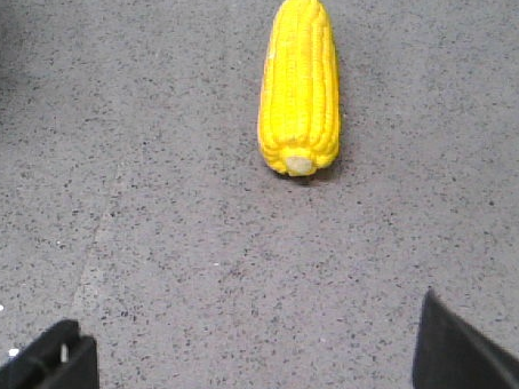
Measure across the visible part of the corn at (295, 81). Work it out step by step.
True size: about 4.8 cm
Edge pixels: (263, 81), (337, 81)
Size in pixels = 337 - 263 = 74 px
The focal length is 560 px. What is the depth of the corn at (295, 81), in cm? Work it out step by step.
Distance = focal length * true size / size in pixels = 560 * 4.8 / 74 = 36.3 cm
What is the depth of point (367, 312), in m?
0.31
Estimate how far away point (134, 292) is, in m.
0.31
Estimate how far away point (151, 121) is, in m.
0.39
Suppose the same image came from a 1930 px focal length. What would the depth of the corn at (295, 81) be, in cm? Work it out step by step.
Distance = focal length * true size / size in pixels = 1930 * 4.8 / 74 = 125.2 cm
